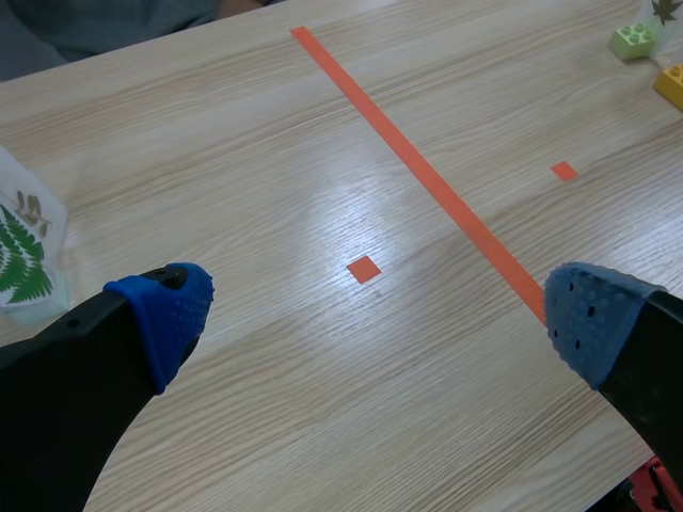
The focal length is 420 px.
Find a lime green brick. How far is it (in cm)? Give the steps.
Location: (632, 42)
Opposite edges: (628, 25), (635, 58)
Size in pixels = √((635 - 628)² + (58 - 25)²) = 34 px
Physical size ≈ 3.4 cm
Distance = focal length × physical size / size in pixels = 420 × 3.4 / 34 = 42.0 cm
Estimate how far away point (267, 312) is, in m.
0.309
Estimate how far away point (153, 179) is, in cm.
36.9
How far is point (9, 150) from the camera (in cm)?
38.6
